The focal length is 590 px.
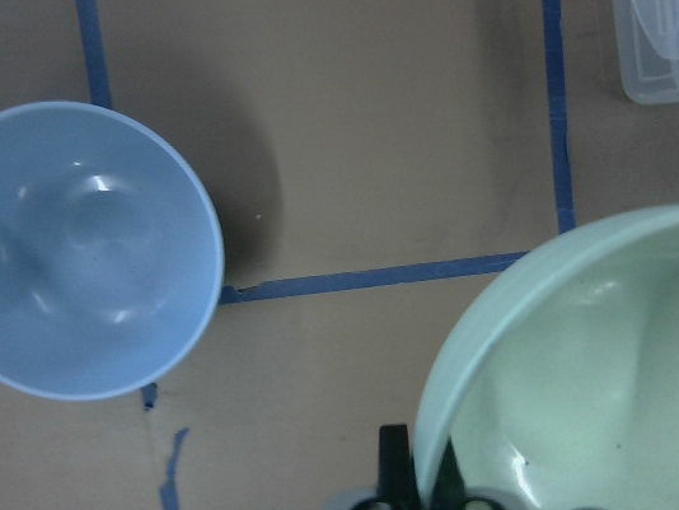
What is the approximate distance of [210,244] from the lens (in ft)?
0.928

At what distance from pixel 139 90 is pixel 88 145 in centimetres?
4.3

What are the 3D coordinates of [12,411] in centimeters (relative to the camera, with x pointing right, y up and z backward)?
(-18.5, -8.9, -34.4)

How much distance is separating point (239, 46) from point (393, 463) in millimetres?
247

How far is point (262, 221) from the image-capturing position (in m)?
0.328

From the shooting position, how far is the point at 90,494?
0.352 m

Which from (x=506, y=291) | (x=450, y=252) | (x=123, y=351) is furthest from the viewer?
(x=450, y=252)

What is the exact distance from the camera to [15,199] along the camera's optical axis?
1.009 ft

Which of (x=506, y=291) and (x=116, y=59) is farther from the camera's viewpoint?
(x=116, y=59)

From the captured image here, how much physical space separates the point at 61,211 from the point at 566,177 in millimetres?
277

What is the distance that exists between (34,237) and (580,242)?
284mm

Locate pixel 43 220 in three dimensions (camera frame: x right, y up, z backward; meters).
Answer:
(-0.157, 0.018, -0.322)

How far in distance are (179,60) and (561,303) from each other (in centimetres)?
24.1

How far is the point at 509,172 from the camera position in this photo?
0.326 meters

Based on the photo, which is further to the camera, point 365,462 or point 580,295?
point 365,462

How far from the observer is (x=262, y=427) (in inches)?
13.65

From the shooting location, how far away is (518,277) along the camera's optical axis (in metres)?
0.151

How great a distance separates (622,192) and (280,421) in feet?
0.774

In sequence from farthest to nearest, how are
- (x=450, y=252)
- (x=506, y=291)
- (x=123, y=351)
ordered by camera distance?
(x=450, y=252) → (x=123, y=351) → (x=506, y=291)

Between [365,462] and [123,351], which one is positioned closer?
[123,351]

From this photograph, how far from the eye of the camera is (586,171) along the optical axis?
1.070 ft

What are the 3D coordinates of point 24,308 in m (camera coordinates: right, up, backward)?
(-0.162, -0.028, -0.313)

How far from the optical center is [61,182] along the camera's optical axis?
0.317 metres
